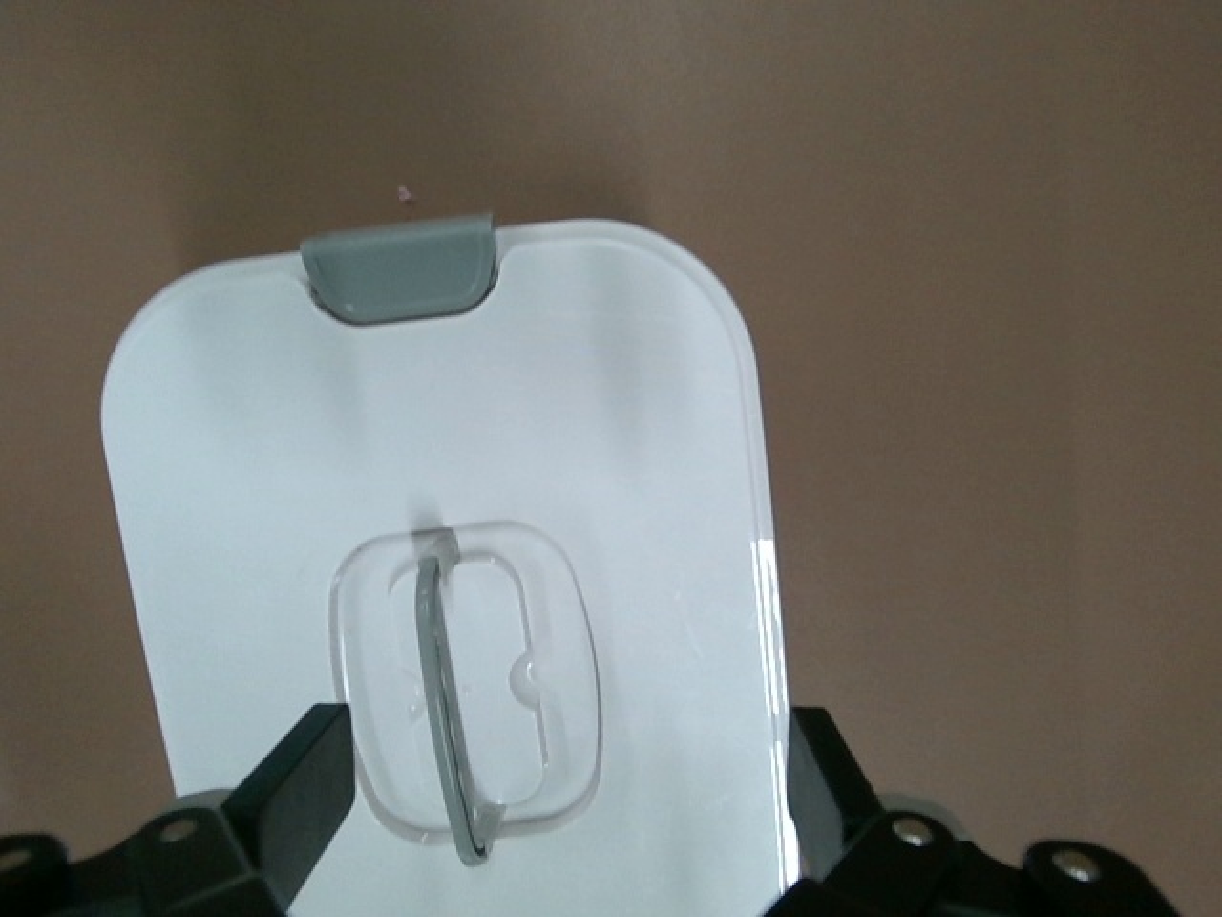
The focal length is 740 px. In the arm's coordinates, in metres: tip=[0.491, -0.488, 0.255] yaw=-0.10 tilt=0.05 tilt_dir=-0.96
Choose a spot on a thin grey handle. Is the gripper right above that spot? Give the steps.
Thin grey handle: at (472, 816)
Spot straight below the gripper: (578, 599)
Error right in the image ≈ -0.043 m
Error up in the image ≈ -0.085 m
Image right, in the arm's axes = (cos(yaw), sin(yaw)) = (cos(-0.10), sin(-0.10)) = (0.995, -0.100)
Image up, in the arm's axes = (-sin(yaw), cos(yaw)) = (0.100, 0.995)
Move = error right * image right + error up * image up = -0.043 * (0.995, -0.100) + (-0.085) * (0.100, 0.995) = (-0.051, -0.080) m
New position = tip + move = (0.491, -0.488) + (-0.051, -0.080) = (0.440, -0.568) m
Distance to move = sqrt((-0.051)^2 + (-0.080)^2) = 0.095 m
Lined up (within 0.02 m)? 0.095 >= 0.02, so no
